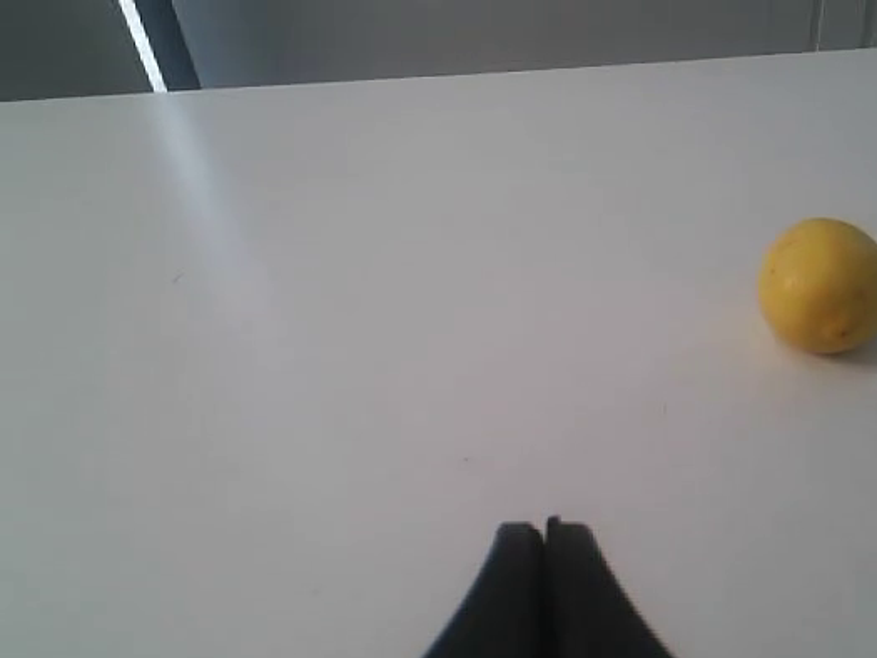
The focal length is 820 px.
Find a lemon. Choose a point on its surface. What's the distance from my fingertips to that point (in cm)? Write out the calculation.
Where the fingertips would meet: at (543, 582), depth ~ 12.0 cm
Lemon: at (826, 284), depth ~ 34.2 cm
Ahead = object depth - fingertip depth = 34.2 - 12.0 = 22.2 cm
Right of the fingertips ~ 12.0 cm
Down from the fingertips ~ -6.5 cm
Distance = sqrt(ahead**2 + right**2 + down**2) = sqrt(22.2**2 + 12.0**2 + (-6.5)**2) = 26.1 cm
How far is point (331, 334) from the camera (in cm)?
41.7
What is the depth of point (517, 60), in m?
0.971
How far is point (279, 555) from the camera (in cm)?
30.4
